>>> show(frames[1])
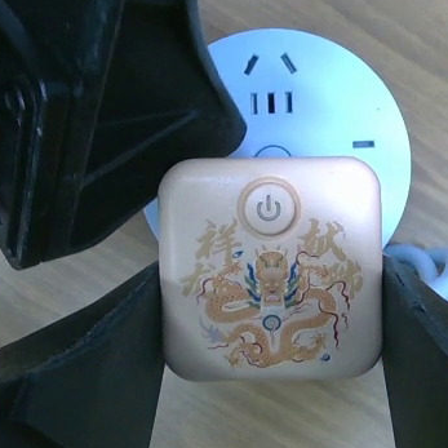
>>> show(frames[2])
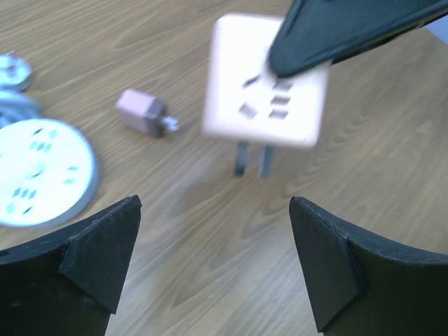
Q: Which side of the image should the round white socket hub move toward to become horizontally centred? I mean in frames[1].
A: Left.
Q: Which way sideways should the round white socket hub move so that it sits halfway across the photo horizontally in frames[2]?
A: Right.
